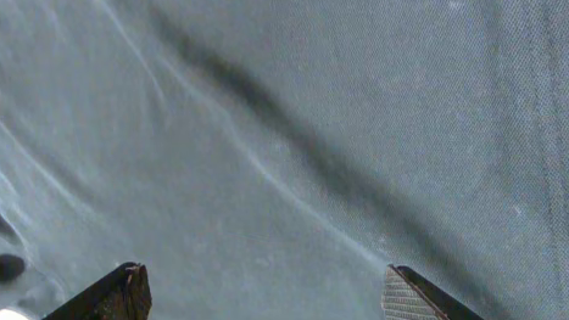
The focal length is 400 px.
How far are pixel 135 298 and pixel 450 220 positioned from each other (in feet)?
0.430

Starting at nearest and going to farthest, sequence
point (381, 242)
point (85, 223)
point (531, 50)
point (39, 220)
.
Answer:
point (531, 50), point (381, 242), point (85, 223), point (39, 220)

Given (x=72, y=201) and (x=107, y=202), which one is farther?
(x=72, y=201)

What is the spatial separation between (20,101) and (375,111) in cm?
29.3

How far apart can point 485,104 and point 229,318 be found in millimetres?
198

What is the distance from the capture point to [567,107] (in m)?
0.139

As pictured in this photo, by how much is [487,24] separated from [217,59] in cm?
12.4

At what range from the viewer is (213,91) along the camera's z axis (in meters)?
0.211

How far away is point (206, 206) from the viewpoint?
0.239 meters

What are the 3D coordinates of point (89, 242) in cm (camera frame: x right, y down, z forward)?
(-16.0, 6.8, 31.8)

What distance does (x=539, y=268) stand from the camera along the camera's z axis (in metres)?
0.160

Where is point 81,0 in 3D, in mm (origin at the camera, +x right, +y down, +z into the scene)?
(-131, -103, 241)

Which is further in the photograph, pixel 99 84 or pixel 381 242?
pixel 99 84

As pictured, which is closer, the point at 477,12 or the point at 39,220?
the point at 477,12

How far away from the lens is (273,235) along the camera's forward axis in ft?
0.723

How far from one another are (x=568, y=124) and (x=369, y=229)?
0.293 ft

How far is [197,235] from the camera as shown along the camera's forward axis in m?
0.251

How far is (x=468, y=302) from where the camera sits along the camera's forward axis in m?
0.178

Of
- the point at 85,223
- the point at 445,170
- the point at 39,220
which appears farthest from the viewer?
the point at 39,220

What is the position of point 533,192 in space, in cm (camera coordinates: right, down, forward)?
(9.3, 1.2, 15.3)

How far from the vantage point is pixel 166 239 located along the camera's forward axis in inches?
10.55

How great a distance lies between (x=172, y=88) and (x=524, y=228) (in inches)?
7.26

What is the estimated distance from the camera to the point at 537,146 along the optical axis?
14.7cm
